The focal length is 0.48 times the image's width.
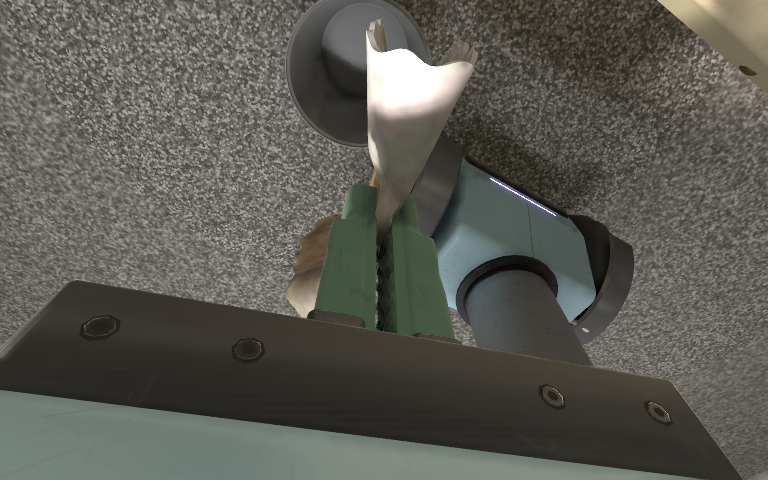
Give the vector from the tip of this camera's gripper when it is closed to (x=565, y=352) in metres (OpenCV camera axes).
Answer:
(0.259, 0.171, 0.387)

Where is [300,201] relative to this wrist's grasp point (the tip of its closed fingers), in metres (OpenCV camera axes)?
(-0.227, -0.094, 0.898)

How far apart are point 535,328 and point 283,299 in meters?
0.876

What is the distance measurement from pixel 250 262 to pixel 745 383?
76.28 inches

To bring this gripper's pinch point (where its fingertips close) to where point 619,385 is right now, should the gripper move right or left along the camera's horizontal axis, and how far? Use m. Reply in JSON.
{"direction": "right", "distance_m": 0.046}

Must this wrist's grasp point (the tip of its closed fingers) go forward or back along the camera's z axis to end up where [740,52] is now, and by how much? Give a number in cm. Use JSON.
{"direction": "forward", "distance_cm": 2.7}

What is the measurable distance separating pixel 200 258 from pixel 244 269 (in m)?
0.131

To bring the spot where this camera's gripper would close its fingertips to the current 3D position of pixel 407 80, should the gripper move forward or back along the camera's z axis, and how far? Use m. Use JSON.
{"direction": "back", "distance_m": 0.048}

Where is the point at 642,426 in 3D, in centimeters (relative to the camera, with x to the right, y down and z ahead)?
(4.4, 3.1, 6.4)

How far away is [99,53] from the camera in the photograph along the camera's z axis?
2.768 ft

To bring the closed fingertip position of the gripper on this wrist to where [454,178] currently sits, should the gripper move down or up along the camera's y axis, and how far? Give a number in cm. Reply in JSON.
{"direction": "up", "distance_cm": 9.9}

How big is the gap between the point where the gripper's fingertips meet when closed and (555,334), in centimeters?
51.1

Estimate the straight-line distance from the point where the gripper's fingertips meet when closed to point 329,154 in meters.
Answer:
0.860

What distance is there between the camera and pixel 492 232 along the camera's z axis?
706 millimetres

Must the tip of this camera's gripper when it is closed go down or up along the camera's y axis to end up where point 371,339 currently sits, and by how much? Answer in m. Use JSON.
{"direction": "down", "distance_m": 0.029}

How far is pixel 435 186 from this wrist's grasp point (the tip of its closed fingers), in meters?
0.539

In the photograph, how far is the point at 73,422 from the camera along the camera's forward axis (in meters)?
0.043

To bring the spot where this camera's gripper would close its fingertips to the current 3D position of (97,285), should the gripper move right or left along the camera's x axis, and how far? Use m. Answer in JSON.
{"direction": "left", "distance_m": 0.043}

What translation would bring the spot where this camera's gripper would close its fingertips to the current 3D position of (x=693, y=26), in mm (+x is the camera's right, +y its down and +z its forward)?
(153, -91, 33)

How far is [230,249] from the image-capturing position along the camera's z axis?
1.138m
